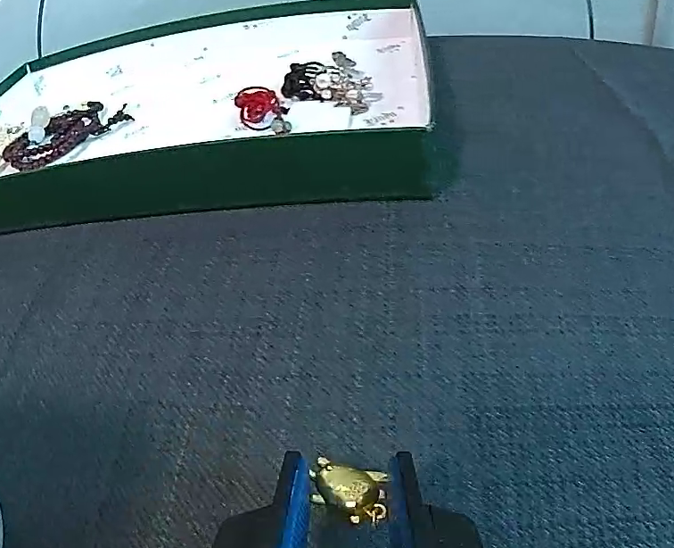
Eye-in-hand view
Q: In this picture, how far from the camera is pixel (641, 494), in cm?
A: 12.7cm
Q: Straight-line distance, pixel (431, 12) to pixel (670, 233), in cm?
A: 29.9cm
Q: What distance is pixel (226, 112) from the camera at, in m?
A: 0.318m
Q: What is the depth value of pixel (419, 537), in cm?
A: 8.4cm
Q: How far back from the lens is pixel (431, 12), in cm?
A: 41.7cm
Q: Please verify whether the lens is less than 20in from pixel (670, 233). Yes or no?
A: Yes
